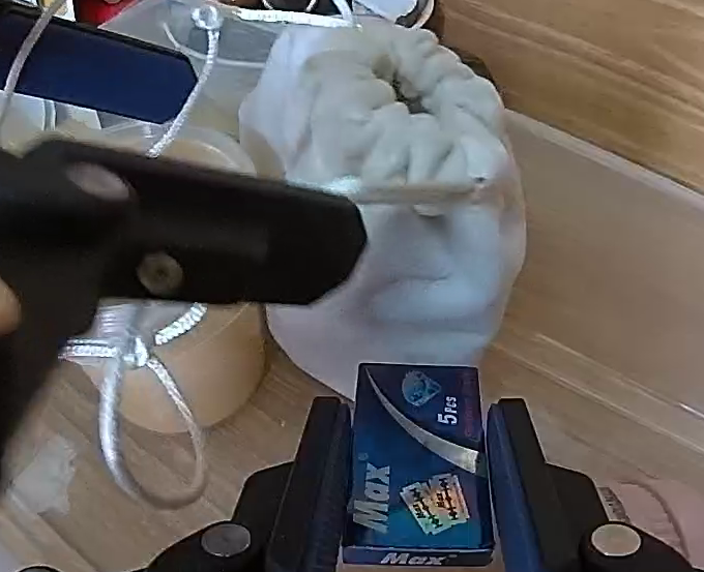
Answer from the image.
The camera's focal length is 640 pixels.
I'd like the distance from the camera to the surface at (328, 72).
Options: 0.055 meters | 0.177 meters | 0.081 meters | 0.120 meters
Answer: 0.120 meters
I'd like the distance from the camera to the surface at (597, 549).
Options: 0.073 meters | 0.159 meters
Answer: 0.073 meters
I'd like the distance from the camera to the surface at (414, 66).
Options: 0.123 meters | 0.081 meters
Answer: 0.123 meters
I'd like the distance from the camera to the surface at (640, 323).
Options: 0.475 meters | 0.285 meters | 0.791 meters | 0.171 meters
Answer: 0.171 meters
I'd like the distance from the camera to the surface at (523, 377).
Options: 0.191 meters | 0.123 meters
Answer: 0.191 meters
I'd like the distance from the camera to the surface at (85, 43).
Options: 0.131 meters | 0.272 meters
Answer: 0.131 meters
